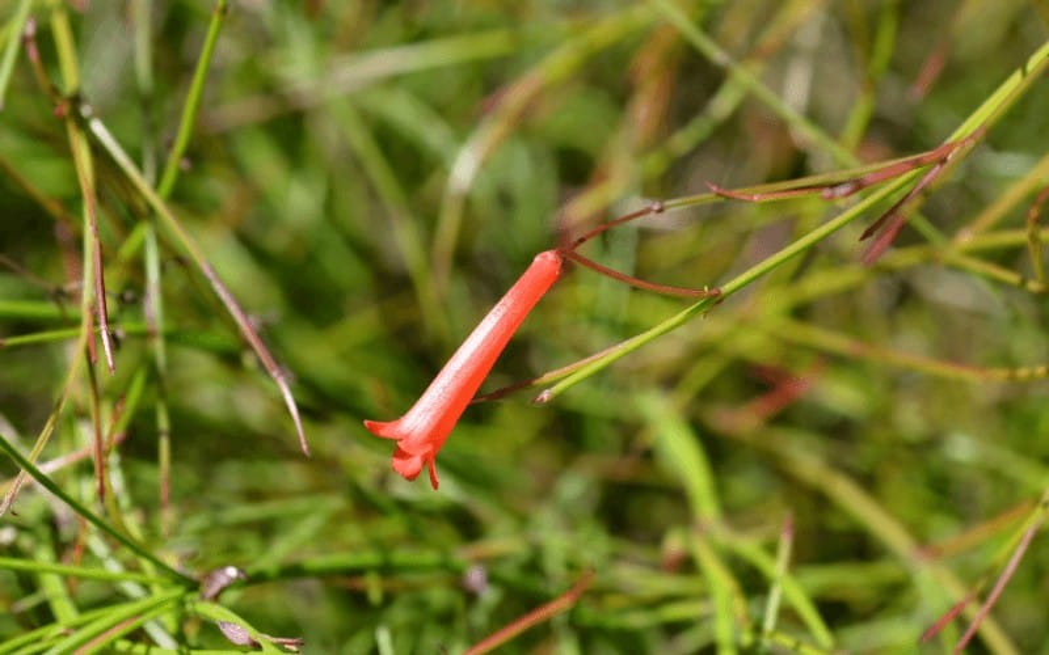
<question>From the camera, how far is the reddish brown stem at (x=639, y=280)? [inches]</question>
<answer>5.6 in</answer>
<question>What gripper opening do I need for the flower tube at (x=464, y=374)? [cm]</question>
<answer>0.3 cm</answer>
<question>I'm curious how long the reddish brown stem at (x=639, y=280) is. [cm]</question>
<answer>1.5 cm</answer>
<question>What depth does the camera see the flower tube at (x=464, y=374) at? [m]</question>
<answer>0.140 m</answer>
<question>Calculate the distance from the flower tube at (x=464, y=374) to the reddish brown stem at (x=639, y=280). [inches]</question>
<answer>0.7 in</answer>
